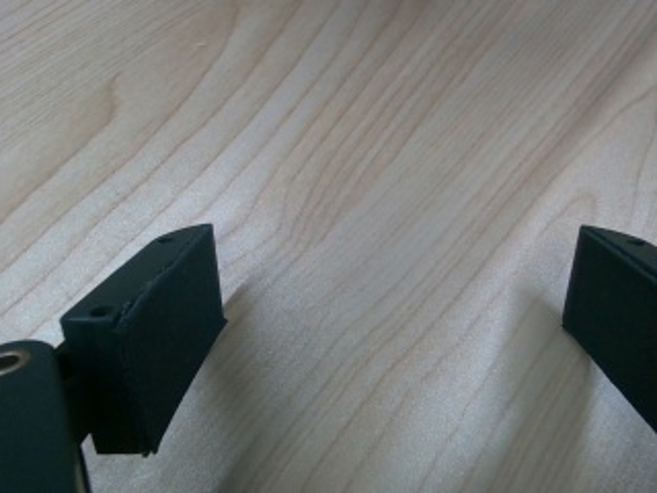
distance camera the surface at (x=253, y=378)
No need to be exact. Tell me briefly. 97mm from the camera.
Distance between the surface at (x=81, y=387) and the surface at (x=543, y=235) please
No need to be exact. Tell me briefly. 101mm or so.
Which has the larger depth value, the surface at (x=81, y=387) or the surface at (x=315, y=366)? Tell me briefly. The surface at (x=315, y=366) is further away.
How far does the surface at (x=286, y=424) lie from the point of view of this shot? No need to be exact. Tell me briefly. 93mm or so.
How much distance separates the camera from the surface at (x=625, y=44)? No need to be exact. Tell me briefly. It's about 135mm away.
